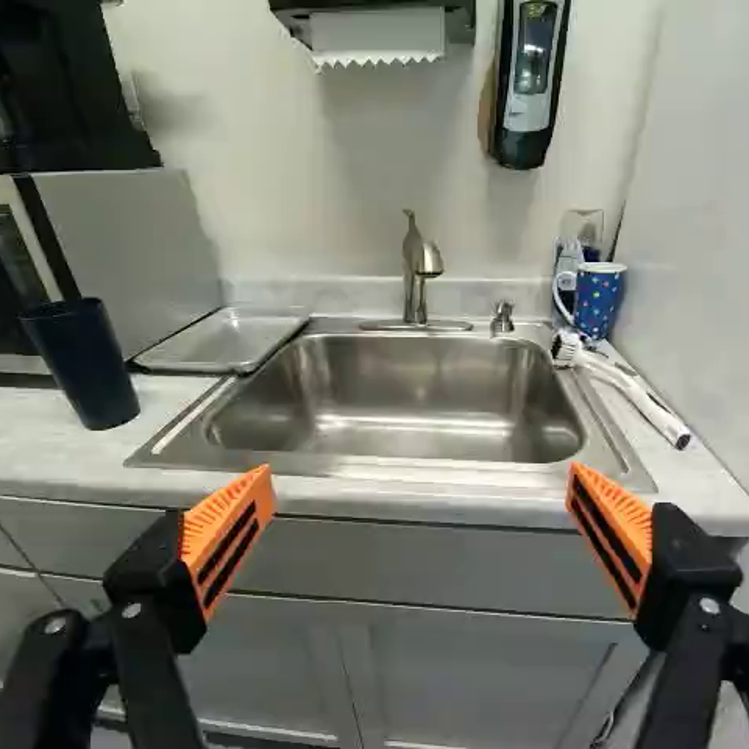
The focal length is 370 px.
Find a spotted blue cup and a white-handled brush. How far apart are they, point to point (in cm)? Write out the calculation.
Spotted blue cup: pixel (598, 280), depth ≈ 69.2 cm
White-handled brush: pixel (567, 347), depth ≈ 63.8 cm
Gap in the image plane ≈ 15.4 cm
Depth gap = 69.2 − 63.8 = 5.4 cm
Total distance = √(gap in the image plane² + depth gap²) = √(15.4² + 5.4²) = 16.3 cm
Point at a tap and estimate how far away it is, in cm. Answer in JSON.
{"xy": [414, 312], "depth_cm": 81.5}
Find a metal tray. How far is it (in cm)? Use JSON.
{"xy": [234, 339], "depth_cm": 81.3}
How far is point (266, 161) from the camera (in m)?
0.81
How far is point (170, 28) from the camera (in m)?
0.69
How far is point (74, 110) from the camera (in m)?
0.55
